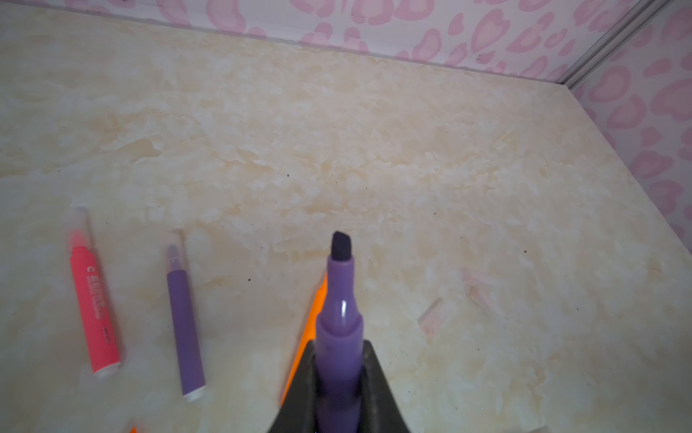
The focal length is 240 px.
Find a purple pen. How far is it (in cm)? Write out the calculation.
Position in the image: (340, 319)
Edge pixels: (315, 332), (362, 333)
Apparent size = √((362 − 315)² + (333 − 332)²) = 47 px
Physical size ≈ 1.4 cm
Distance = focal length × physical size / apparent size = 240 × 1.4 / 47 = 7.1 cm
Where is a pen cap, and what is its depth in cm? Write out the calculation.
Position in the image: (174, 253)
Edge pixels: (171, 231), (176, 270)
Apparent size = √((176 − 171)² + (270 − 231)²) = 39 px
Physical size ≈ 3.8 cm
Distance = focal length × physical size / apparent size = 240 × 3.8 / 39 = 23.4 cm
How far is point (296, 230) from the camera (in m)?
0.27
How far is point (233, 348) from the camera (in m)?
0.21
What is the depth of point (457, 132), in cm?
41.4
